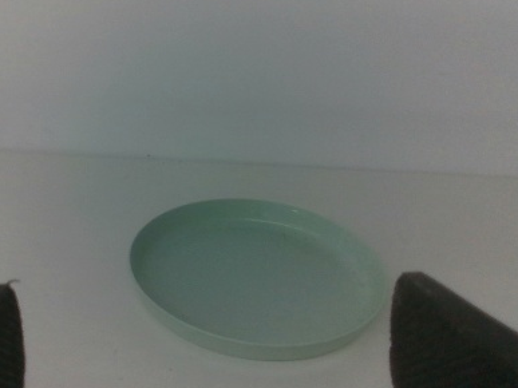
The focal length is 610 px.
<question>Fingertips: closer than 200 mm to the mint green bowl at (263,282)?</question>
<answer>No</answer>
